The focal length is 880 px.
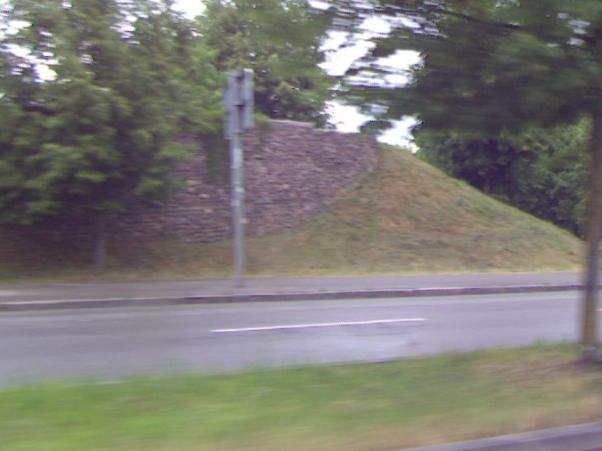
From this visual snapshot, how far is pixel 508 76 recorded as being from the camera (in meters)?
6.14

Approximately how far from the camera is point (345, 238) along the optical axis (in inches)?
840

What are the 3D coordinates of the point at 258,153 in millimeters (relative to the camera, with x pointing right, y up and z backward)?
(-969, 1692, -21527)

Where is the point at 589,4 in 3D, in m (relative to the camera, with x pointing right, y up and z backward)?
(1.73, 1.27, -5.07)

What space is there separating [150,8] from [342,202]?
731 cm

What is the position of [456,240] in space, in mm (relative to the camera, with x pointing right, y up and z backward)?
(4016, -373, -22217)

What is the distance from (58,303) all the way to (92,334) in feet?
11.2

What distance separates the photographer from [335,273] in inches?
694

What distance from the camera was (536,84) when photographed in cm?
579

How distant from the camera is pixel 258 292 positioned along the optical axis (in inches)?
579

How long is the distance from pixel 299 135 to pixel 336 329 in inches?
488

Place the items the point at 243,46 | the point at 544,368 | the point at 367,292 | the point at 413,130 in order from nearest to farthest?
1. the point at 544,368
2. the point at 413,130
3. the point at 367,292
4. the point at 243,46

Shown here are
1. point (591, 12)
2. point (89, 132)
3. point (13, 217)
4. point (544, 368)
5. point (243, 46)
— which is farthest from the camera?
point (243, 46)

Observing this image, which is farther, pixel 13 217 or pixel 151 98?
pixel 13 217

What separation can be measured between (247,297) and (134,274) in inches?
146

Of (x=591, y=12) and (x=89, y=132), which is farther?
(x=89, y=132)

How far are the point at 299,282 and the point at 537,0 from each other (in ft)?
34.5

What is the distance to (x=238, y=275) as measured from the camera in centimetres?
1585

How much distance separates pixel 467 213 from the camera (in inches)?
928

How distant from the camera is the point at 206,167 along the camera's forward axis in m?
20.7

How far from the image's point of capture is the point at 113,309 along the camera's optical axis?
12.5 metres

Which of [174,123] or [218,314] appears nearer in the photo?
[218,314]

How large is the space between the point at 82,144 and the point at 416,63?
1088 centimetres
